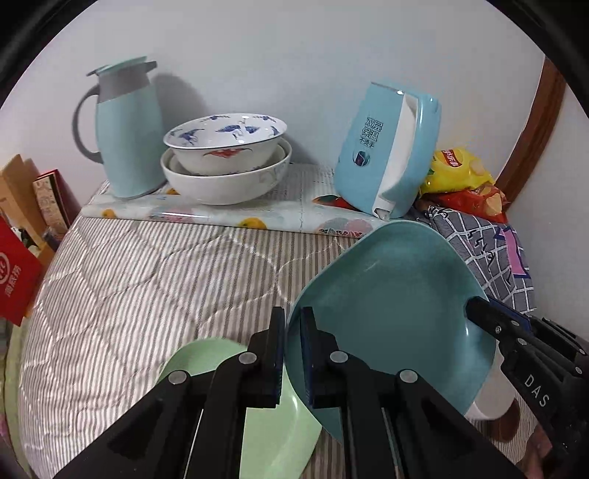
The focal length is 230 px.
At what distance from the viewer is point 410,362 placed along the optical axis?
13.2cm

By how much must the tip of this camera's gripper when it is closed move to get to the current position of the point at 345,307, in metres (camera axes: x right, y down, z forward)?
(0.035, -0.002, 0.008)

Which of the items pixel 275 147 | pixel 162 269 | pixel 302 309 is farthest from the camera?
pixel 275 147

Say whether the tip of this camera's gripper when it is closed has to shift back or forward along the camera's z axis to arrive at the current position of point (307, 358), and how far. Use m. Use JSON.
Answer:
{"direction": "back", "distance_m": 0.047}

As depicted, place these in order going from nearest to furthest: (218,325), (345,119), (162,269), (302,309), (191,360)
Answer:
1. (302,309)
2. (191,360)
3. (218,325)
4. (162,269)
5. (345,119)

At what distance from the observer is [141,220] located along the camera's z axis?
0.289m

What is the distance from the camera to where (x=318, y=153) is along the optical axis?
414 millimetres

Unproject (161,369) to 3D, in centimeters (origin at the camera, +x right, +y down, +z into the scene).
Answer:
(-13.4, 11.6, 18.4)

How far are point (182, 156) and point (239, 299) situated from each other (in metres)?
0.193

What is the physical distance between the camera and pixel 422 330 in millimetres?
139

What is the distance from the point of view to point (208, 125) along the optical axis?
325 mm

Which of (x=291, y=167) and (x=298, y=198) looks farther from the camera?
(x=291, y=167)

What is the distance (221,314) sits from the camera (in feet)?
0.759

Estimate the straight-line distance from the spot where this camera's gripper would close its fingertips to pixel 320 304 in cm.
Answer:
1.9

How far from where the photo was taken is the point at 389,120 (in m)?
0.233

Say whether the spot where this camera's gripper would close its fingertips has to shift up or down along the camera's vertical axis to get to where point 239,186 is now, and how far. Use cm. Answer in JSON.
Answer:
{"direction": "up", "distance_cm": 11.8}

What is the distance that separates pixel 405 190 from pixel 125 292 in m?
0.368

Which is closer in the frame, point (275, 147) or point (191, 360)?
point (191, 360)

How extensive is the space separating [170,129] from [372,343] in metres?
0.475

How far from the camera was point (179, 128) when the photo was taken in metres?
0.287

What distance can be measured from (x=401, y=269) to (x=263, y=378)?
0.397 feet

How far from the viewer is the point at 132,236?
277 millimetres

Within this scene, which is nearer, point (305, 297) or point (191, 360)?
point (305, 297)

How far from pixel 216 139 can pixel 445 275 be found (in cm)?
38.5

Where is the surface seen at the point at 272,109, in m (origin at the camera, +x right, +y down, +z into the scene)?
(-0.033, -0.262, 0.343)

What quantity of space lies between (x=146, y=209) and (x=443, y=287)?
36.9cm

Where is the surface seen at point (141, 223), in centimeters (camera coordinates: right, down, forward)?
(-23.2, -5.2, 29.3)
